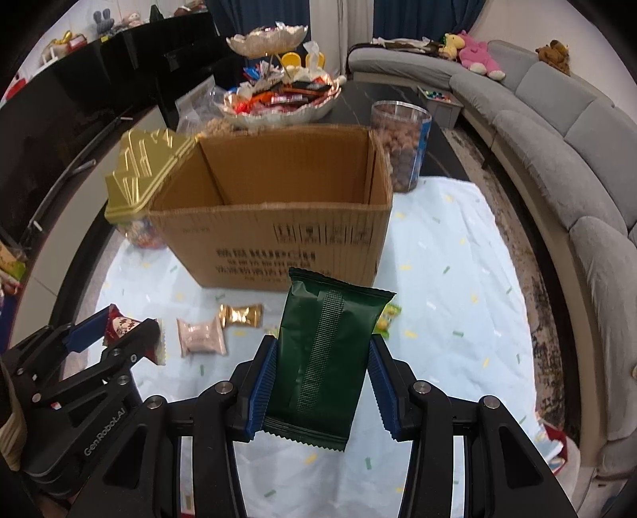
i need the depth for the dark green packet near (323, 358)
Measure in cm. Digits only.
11
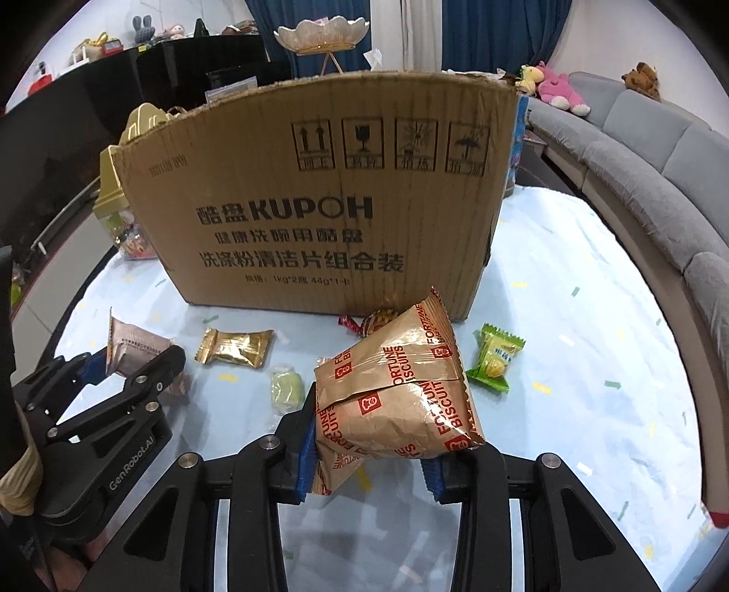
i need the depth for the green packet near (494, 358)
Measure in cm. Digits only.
16
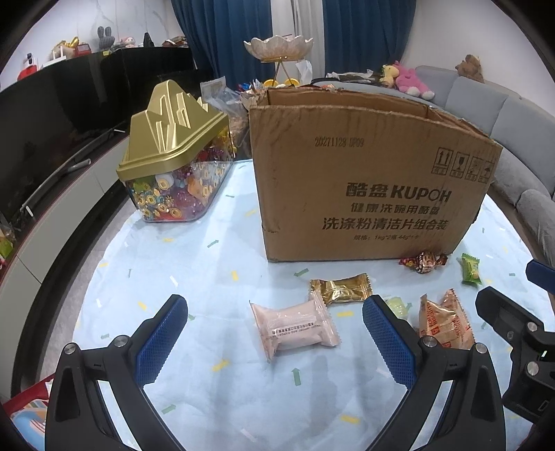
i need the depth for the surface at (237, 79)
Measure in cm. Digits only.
195
